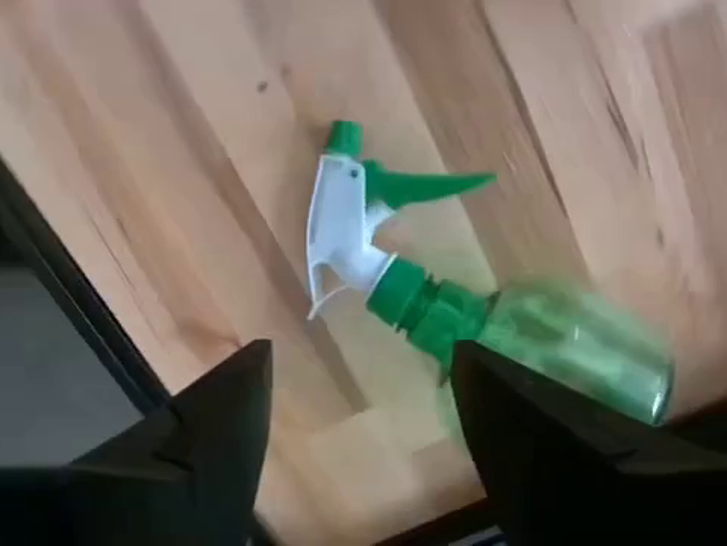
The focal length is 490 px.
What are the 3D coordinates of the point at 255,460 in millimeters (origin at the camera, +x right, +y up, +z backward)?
(-20, -34, -88)

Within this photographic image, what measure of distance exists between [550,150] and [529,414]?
0.638 ft

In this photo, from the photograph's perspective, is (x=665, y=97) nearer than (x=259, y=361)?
No

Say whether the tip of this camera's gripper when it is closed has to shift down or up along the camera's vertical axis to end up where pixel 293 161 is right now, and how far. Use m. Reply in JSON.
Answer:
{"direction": "up", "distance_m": 0.072}

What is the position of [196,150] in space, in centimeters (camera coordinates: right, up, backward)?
(-8.0, 5.8, -22.8)

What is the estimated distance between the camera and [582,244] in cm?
25.8

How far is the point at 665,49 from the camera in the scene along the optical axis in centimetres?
23.2

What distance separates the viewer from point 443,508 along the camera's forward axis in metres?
0.304

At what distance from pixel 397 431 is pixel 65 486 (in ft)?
0.873

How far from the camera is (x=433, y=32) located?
0.221 m

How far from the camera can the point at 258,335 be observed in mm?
259

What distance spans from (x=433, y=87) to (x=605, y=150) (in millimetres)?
89

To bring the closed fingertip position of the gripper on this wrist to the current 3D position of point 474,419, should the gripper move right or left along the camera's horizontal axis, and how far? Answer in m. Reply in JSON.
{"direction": "right", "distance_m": 0.019}

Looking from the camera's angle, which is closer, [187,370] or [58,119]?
[58,119]

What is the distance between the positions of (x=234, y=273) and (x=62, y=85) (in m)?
0.117

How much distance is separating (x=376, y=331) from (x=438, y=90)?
12.4 centimetres

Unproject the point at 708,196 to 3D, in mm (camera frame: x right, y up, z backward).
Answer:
(170, 38, -255)

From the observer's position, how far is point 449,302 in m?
0.221

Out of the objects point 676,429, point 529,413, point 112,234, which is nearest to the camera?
point 529,413

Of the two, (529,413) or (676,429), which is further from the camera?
(676,429)

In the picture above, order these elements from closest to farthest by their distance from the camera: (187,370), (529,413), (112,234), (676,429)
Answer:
(529,413) < (112,234) < (187,370) < (676,429)

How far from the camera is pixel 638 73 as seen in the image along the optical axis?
23.4 cm

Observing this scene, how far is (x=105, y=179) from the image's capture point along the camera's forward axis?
0.748ft

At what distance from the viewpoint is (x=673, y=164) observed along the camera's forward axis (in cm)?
24.9

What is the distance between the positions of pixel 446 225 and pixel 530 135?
0.057 metres

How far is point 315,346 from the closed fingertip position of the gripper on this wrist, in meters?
0.158

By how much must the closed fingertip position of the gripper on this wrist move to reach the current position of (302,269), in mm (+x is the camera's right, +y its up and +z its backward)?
(-33, 20, -140)
